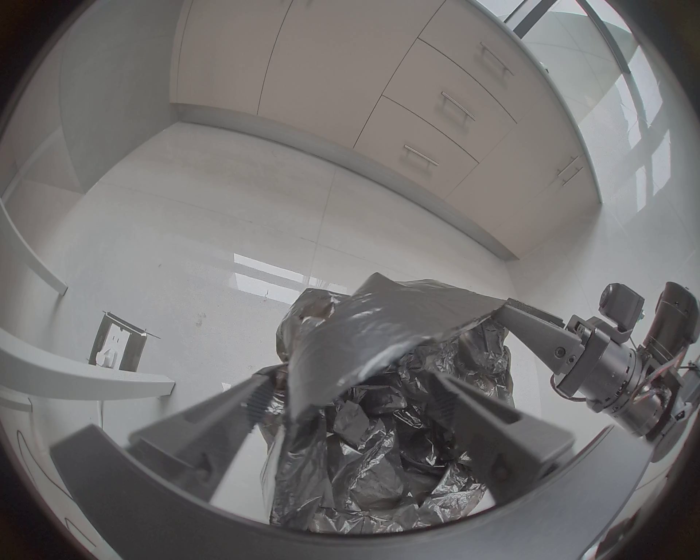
Input: What depth does the camera see the point at (259, 315) at?
Output: 34.3cm
Input: What depth does the camera see the point at (507, 266) at?
Output: 110.7cm
Input: What depth does the camera see the point at (269, 193) at?
Output: 50.1cm
Input: What depth does the camera see the point at (199, 359) at?
Output: 25.6cm
Input: What depth does the camera see the point at (454, 122) at?
Output: 47.4cm
Input: What depth does the camera see the point at (347, 135) at?
Output: 57.4cm
Input: Report the depth value at the point at (242, 137).
Output: 58.1cm
Input: Give an estimate of the distance between the point at (454, 122) and the point at (199, 359).
Output: 94.6cm
